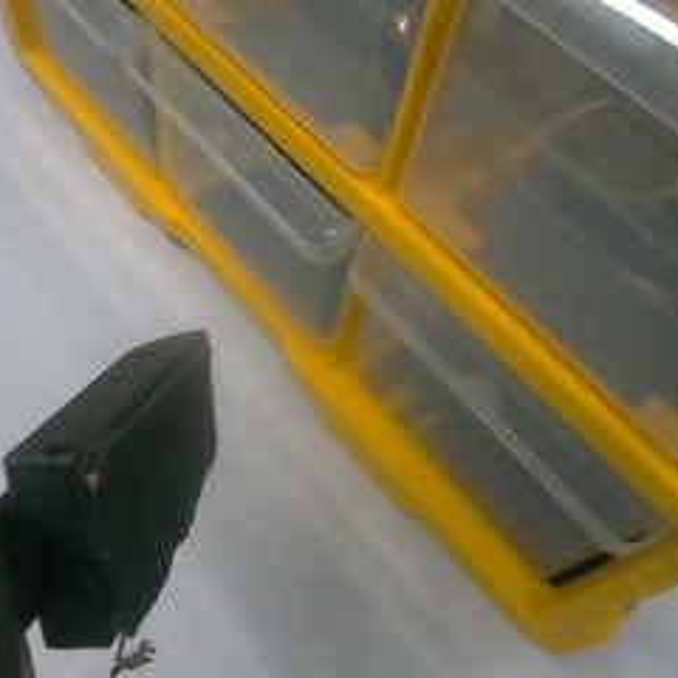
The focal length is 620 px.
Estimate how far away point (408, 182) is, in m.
0.170
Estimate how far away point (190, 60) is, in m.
0.213
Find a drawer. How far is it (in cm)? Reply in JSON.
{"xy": [611, 524], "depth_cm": 16.1}
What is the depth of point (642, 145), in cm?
11.9
